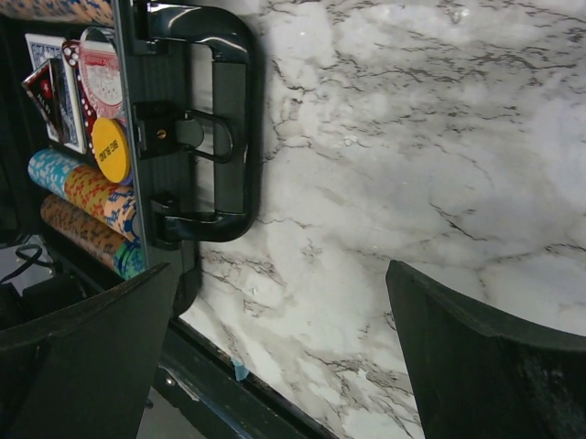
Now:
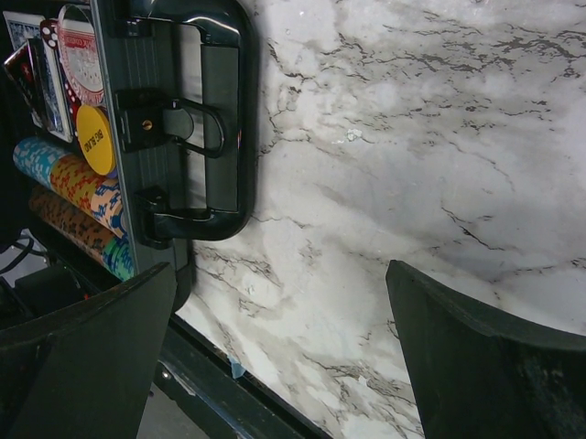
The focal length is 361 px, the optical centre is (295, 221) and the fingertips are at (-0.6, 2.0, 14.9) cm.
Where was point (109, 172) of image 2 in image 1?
[122, 179]
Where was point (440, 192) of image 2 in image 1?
[429, 189]
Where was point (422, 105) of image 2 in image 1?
[410, 112]
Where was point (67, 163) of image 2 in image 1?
[81, 172]
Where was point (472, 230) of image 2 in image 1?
[458, 223]
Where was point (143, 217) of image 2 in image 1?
[155, 220]
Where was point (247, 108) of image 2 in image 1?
[253, 118]
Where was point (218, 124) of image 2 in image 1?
[227, 132]
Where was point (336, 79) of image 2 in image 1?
[334, 90]
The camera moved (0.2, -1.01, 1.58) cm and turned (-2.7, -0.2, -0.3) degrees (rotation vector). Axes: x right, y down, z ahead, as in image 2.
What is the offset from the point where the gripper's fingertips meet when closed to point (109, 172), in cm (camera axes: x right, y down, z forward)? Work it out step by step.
In image 1: (122, 179)
Lens distortion: small
Corrected for the turn = (122, 179) rotated by (2.7, 0.2, 0.3) degrees = (123, 161)
Disparity in x = 123 − 109 = 14 px
Pixels from centre = 123 − 295 = -172 px
Depth = (focal length × move right − pixels from centre × move ahead) ÷ disparity = (361 × 0.2 − (-172) × 1.58) ÷ 14 = (72.2 − (-271.76)) ÷ 14 = 343.96 ÷ 14 = 24.6 cm
Right of the camera = (x − centre x) × depth ÷ focal length = (109 − 295) × 24.6 ÷ 361 = -12.7 cm
Down from the camera = (y − centre y) × depth ÷ focal length = (172 − 221) × 24.6 ÷ 361 = -3.3 cm
Offset = (right, down, depth) − fingertips = (-12.7, -3.3, 24.6) − (-0.6, 2.0, 14.9) = (-12.1, -5.3, 9.7) cm
Between the fingers? no
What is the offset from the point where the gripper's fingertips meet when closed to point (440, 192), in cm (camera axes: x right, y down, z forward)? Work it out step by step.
In image 1: (429, 189)
Lens distortion: small
Corrected for the turn = (429, 189) rotated by (2.7, 0.2, 0.3) degrees = (431, 172)
Disparity in y = 172 − 192 = -20 px
Pixels from centre = 172 − 221 = -49 px
Depth = (focal length × move down − pixels from centre × move ahead) ÷ disparity = (361 × (-1.01) − (-49) × 1.58) ÷ (-20) = (-364.61 − (-77.42)) ÷ (-20) = -287.19 ÷ (-20) = 14.4 cm
Right of the camera = (x − centre x) × depth ÷ focal length = (440 − 295) × 14.4 ÷ 361 = 5.8 cm
Down from the camera = (y − centre y) × depth ÷ focal length = (192 − 221) × 14.4 ÷ 361 = -1.2 cm
Offset = (right, down, depth) − fingertips = (5.8, -1.2, 14.4) − (-0.6, 2.0, 14.9) = (6.4, -3.2, -0.5) cm
Between the fingers? no
